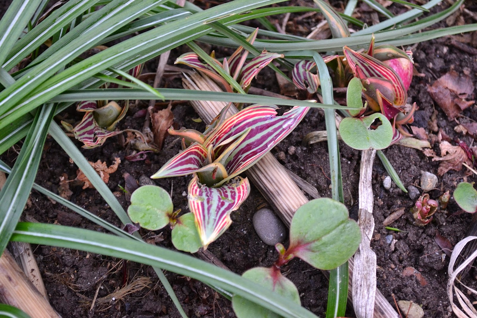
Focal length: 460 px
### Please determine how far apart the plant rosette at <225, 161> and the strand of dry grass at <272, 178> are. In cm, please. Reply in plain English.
About 2.8 centimetres.

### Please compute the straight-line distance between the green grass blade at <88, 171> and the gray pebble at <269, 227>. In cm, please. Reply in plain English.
Looks like 9.2 centimetres.

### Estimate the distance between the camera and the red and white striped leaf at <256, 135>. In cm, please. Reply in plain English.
Its depth is about 21.9 centimetres.

